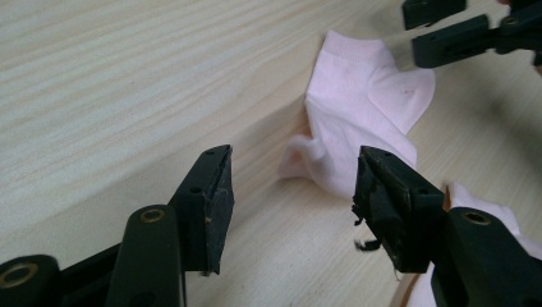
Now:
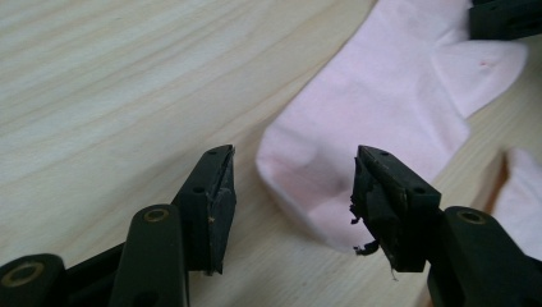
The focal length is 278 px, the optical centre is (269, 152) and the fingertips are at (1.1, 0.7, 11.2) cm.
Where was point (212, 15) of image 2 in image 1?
[209, 79]
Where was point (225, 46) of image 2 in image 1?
[220, 104]
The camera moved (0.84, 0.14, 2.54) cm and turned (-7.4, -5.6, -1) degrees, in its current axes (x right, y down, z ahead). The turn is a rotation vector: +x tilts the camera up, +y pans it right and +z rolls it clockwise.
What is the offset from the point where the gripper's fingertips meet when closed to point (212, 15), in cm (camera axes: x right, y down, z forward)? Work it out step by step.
Same point in image 1: (209, 79)
Lens distortion: small
Corrected for the turn = (209, 79) rotated by (7.4, 5.6, 1) degrees = (237, 40)
Shift in x = 237 - 212 = 25 px
Pixels from centre = 237 - 269 = -32 px
Depth = (focal length * move right - pixels from centre * move ahead) / shift = (278 * 0.84 - (-32) * 2.54) / 25 = (233.52 - (-81.28)) / 25 = 314.8 / 25 = 12.6 cm
Right of the camera = (x - centre x) * depth / focal length = (212 - 269) * 12.6 / 278 = -2.6 cm
Down from the camera = (y - centre y) * depth / focal length = (15 - 152) * 12.6 / 278 = -6.2 cm
Offset = (right, down, depth) - fingertips = (-2.6, -6.2, 12.6) - (1.1, 0.7, 11.2) = (-3.7, -6.9, 1.4) cm
Is that point where the fingertips would close? no
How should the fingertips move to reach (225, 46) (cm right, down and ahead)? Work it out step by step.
Same point in image 1: (220, 104)
Lens distortion: small
Corrected for the turn = (220, 104) rotated by (7.4, 5.6, 1) degrees = (248, 66)
Shift in x = 248 - 225 = 23 px
Pixels from centre = 248 - 269 = -21 px
Depth = (focal length * move right - pixels from centre * move ahead) / shift = (278 * 0.84 - (-21) * 2.54) / 23 = (233.52 - (-53.34)) / 23 = 286.86 / 23 = 12.5 cm
Right of the camera = (x - centre x) * depth / focal length = (225 - 269) * 12.5 / 278 = -2.0 cm
Down from the camera = (y - centre y) * depth / focal length = (46 - 152) * 12.5 / 278 = -4.8 cm
Offset = (right, down, depth) - fingertips = (-2.0, -4.8, 12.5) - (1.1, 0.7, 11.2) = (-3.1, -5.5, 1.3) cm
Is that point where the fingertips would close? no
